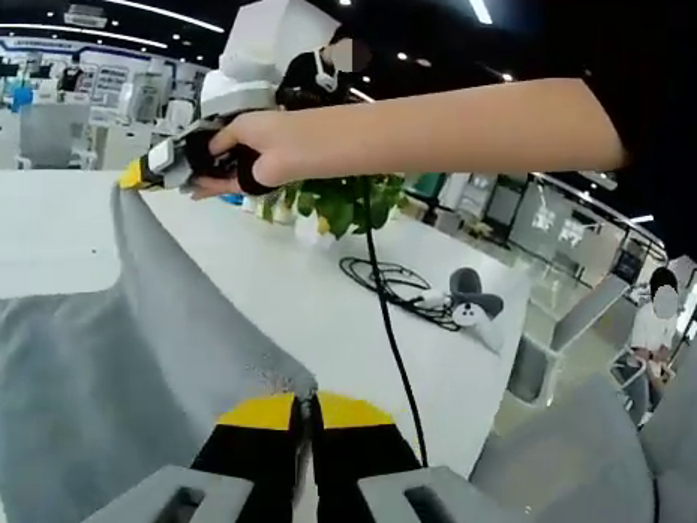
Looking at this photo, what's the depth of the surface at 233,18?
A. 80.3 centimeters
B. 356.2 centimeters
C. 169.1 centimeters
B
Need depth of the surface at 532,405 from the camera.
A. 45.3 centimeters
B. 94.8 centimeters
B
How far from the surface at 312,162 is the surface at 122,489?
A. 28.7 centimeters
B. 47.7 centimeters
A
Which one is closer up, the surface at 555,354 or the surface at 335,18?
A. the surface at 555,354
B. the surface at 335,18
A
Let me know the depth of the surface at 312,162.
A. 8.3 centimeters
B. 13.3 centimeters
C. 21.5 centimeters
C
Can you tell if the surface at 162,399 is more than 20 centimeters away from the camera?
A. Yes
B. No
A
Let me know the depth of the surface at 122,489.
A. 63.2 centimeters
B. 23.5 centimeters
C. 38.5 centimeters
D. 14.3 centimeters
D
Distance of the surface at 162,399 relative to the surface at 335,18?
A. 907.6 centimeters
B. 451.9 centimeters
B
